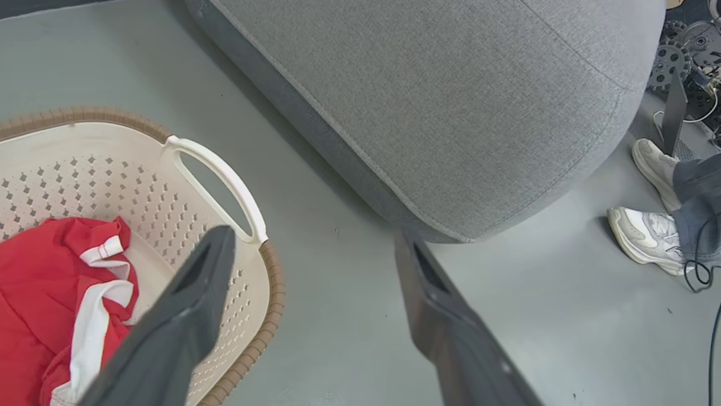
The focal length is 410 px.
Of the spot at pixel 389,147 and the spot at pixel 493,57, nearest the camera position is the spot at pixel 493,57.
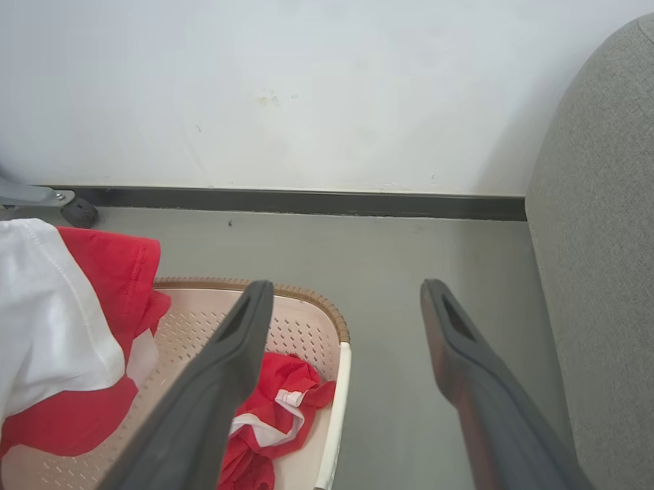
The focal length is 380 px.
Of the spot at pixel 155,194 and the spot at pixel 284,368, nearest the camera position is the spot at pixel 284,368.
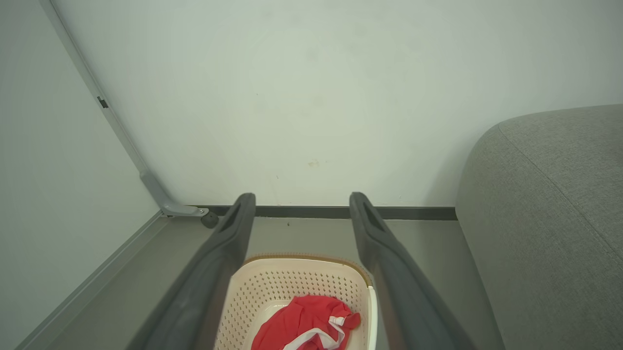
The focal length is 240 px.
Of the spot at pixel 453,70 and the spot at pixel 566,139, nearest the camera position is the spot at pixel 566,139.
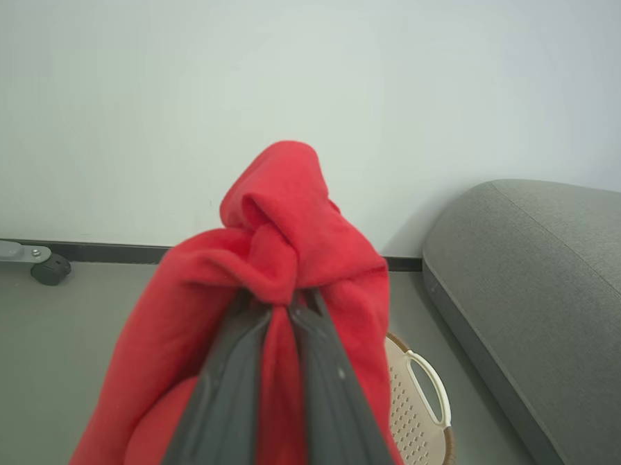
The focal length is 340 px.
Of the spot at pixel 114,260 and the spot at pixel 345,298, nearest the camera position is the spot at pixel 345,298.
